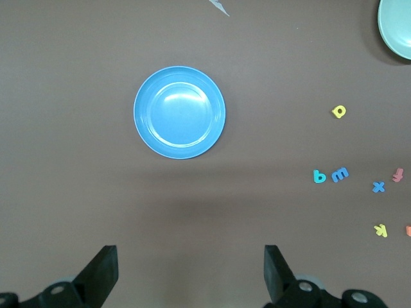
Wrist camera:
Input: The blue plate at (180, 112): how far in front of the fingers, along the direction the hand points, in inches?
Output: approximately 16 inches
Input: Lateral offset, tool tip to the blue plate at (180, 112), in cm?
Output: left: 5 centimeters
